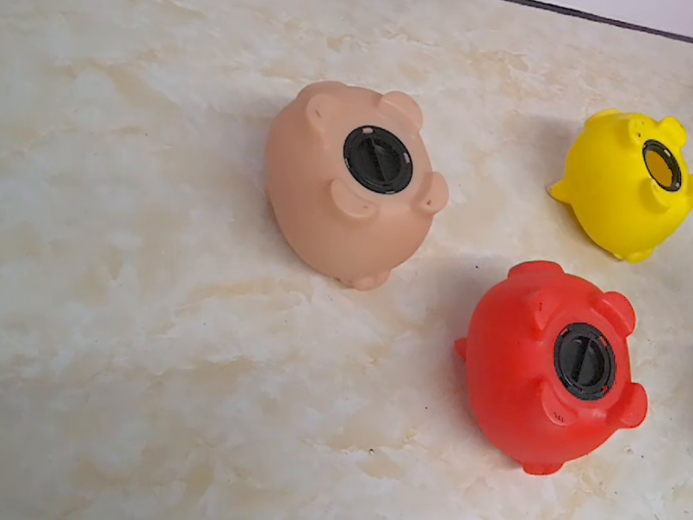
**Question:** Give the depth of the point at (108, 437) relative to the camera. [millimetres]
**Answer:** 340 millimetres from the camera.

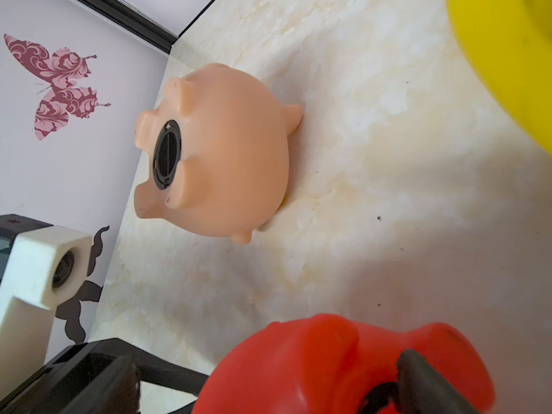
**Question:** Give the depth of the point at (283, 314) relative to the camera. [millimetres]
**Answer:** 227 millimetres from the camera.

